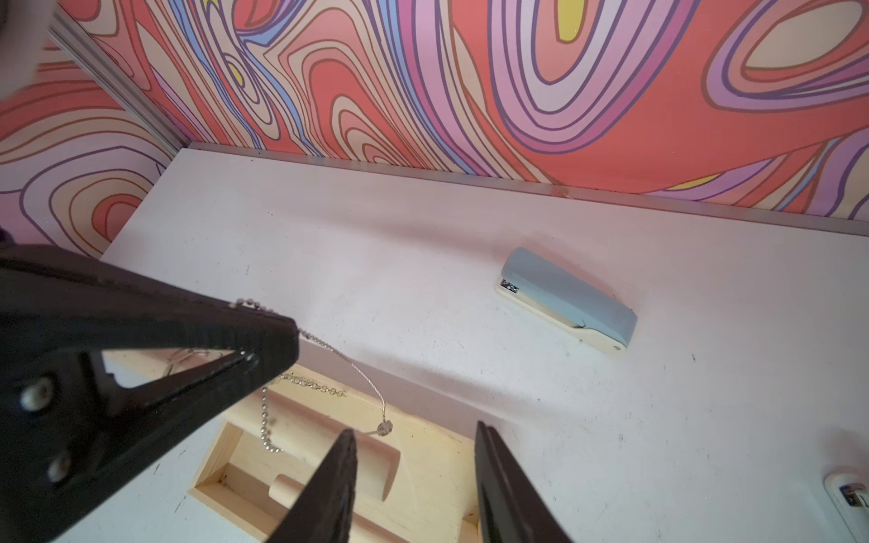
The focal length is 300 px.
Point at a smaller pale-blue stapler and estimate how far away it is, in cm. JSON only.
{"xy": [538, 285], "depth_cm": 33.1}
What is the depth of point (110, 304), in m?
0.081
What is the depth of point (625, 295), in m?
0.369
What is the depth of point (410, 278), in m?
0.426
